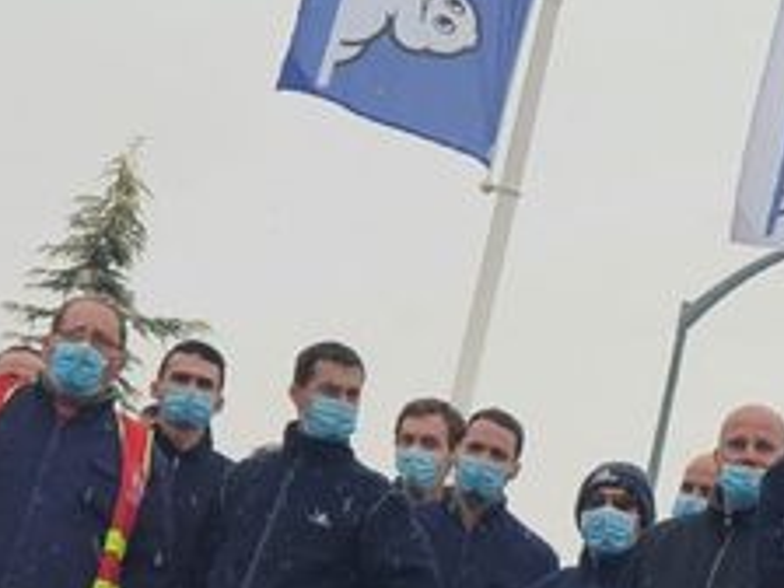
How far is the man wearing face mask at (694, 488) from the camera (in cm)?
901.6
